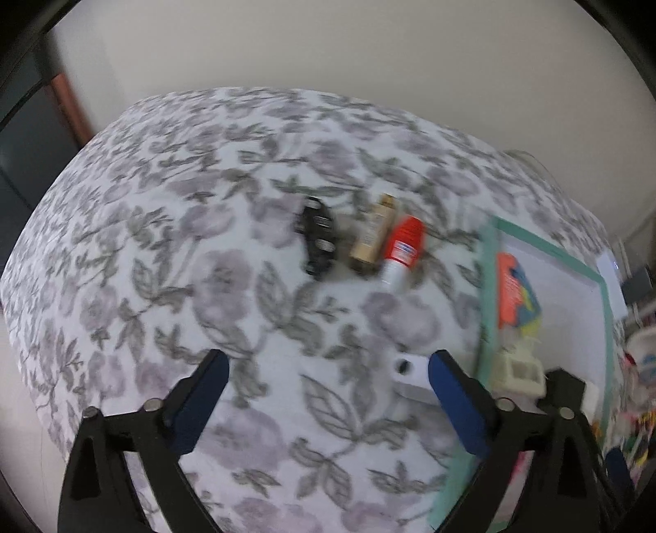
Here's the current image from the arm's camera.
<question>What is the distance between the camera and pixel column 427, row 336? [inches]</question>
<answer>Roughly 7.5 in</answer>
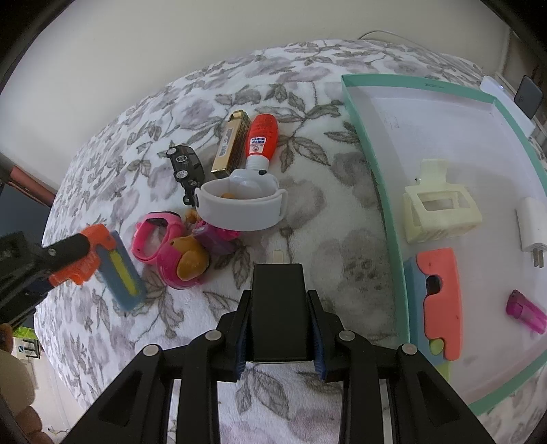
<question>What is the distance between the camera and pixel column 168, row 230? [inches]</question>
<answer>Roughly 6.2 in</answer>
